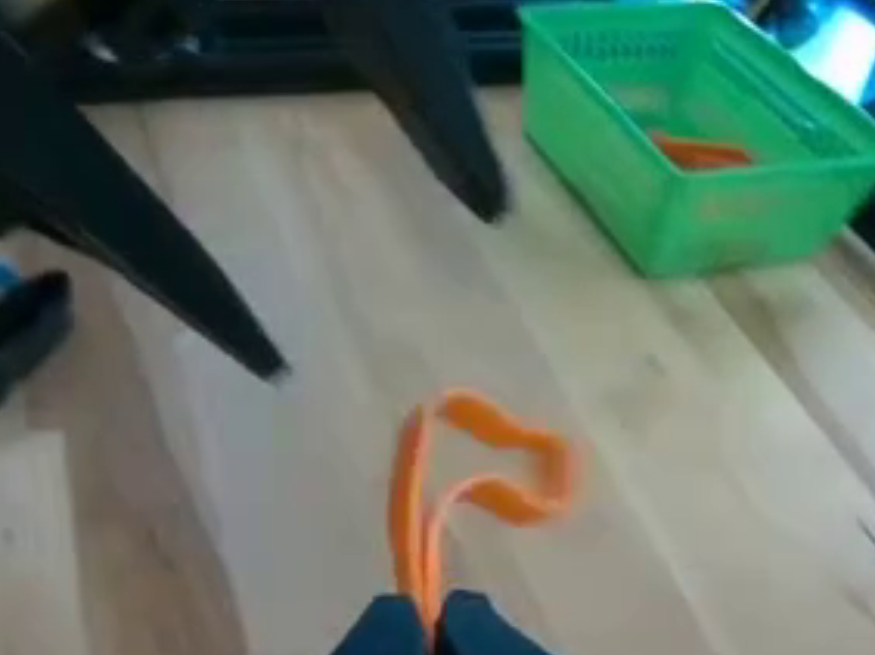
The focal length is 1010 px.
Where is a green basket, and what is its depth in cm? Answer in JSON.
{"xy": [637, 66], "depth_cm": 49.8}
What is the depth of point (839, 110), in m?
0.43
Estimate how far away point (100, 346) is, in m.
0.36
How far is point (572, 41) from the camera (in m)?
0.48
